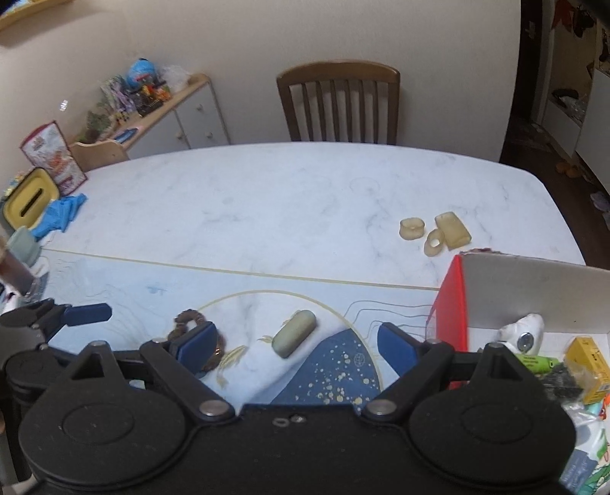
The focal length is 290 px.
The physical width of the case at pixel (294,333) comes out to 2.5 centimetres.
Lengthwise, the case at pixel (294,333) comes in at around 5.2 centimetres.
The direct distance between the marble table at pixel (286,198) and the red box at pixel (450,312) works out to 29.4 centimetres.
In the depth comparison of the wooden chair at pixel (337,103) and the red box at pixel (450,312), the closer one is the red box.
